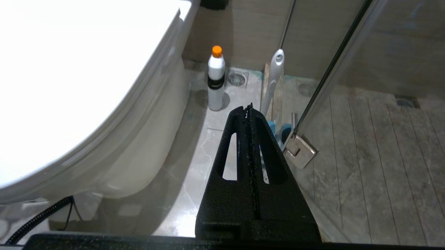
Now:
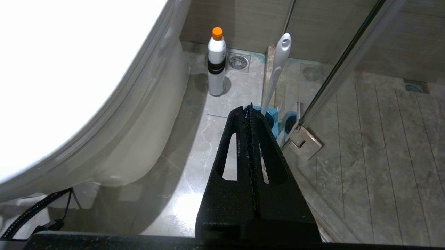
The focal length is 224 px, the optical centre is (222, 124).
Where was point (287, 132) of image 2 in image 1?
[283, 142]
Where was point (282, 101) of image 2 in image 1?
[279, 115]
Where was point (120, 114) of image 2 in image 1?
[126, 123]
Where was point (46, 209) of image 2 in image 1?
[46, 222]
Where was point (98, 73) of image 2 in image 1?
[107, 85]
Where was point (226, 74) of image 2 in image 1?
[225, 90]
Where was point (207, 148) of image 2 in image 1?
[206, 161]
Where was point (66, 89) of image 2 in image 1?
[78, 100]
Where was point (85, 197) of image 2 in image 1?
[85, 209]
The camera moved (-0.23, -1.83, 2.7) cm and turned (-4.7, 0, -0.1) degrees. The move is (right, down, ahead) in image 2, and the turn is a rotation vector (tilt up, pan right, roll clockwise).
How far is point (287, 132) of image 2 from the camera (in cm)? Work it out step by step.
Match in image 1: (283, 142)
Lens distortion: small
With the camera's turn undone = (283, 142) rotated by (4.7, 0, 0.1) degrees = (283, 124)
Parallax in y = 124 - 132 = -8 px, too small to triangulate
Depth by eye: about 50.8 cm
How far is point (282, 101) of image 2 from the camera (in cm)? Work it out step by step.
Match in image 1: (279, 115)
Lens distortion: small
With the camera's turn undone = (279, 115) rotated by (4.7, 0, 0.1) degrees = (279, 97)
Parallax in y = 97 - 101 = -4 px, too small to triangulate
Depth by eye: about 76.2 cm
